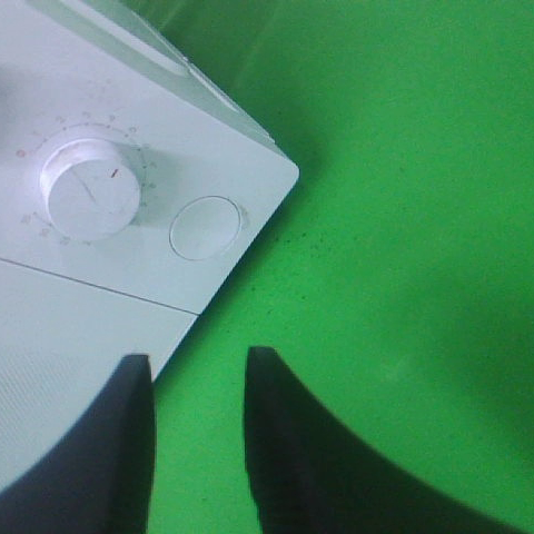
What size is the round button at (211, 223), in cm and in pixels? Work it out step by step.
Real size ≈ 3.4 cm
Edges: (171, 244), (238, 211)
Apparent size = √((238 − 171)² + (244 − 211)²) = 75 px
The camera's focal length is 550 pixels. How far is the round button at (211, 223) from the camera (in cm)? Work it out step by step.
Depth = focal length × real size ÷ apparent size = 550 × 3.4 ÷ 75 = 24.9 cm
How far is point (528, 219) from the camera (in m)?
0.185
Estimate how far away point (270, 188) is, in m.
0.252
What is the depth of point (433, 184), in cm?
21.7
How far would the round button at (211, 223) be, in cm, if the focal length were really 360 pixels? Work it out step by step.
Depth = focal length × real size ÷ apparent size = 360 × 3.4 ÷ 75 = 16.3 cm
